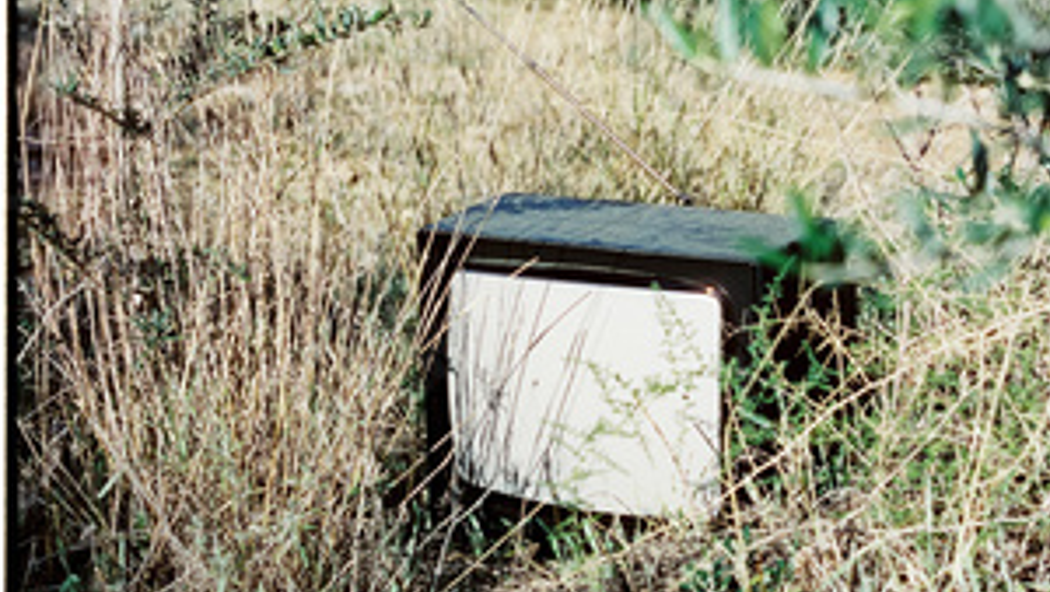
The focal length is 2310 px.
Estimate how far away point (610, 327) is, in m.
3.287
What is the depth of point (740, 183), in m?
4.183
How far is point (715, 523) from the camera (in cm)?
323.5
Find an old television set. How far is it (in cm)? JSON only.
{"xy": [603, 348], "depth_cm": 331.0}
